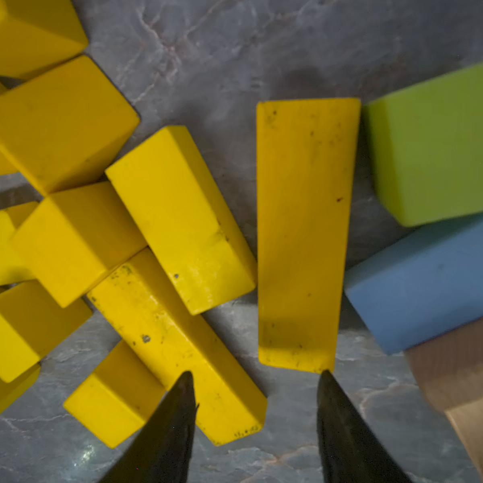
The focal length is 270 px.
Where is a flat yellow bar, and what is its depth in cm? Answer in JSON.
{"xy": [304, 234], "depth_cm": 8.9}
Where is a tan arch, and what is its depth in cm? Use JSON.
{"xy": [479, 376], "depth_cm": 7.7}
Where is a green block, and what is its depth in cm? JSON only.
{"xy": [458, 139], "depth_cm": 6.0}
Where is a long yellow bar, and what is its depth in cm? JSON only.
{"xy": [174, 343], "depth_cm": 11.5}
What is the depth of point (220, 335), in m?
0.128
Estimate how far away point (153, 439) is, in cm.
6.7
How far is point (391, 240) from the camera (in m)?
0.099
